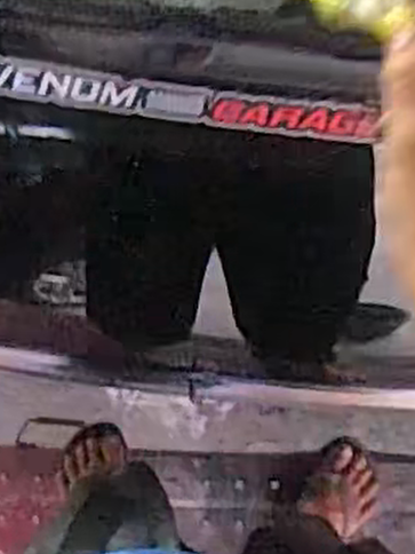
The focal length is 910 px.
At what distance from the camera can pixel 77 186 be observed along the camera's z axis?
1498 millimetres

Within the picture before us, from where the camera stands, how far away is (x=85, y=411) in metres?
2.202

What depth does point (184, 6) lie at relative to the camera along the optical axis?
57.2cm

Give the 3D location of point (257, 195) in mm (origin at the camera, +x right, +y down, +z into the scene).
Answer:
(76, -128, 1422)

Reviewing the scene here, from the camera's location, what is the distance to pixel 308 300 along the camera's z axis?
1419 mm

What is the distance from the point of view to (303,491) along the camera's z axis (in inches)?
54.11

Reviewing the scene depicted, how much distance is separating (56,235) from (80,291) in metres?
0.106

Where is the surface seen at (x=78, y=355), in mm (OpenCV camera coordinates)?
(-226, 136, 1571)

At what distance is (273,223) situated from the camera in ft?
4.636

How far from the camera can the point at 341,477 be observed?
1369 mm

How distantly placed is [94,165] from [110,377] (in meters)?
0.380

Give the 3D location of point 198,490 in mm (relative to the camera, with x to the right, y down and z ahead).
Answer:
(-16, 314, 1357)

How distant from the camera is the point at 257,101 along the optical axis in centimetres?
65.0

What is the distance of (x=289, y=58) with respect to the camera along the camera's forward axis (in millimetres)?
598

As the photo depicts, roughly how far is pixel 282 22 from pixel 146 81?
10.7cm
